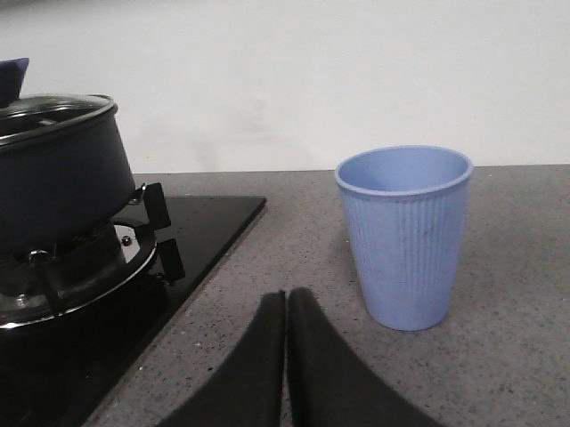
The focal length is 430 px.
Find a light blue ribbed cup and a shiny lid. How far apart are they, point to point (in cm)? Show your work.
Light blue ribbed cup: at (404, 193), depth ≈ 23.3 cm
Shiny lid: at (28, 117), depth ≈ 36.8 cm
Offset across the image ≈ 28.7 cm
Depth offset = 36.8 - 23.3 = 13.5 cm
Total distance = √(offset across the image² + depth offset²) = √(28.7² + 13.5²) = 31.7 cm
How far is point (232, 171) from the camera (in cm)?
63.3
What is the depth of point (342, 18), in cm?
52.0
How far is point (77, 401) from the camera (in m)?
0.267
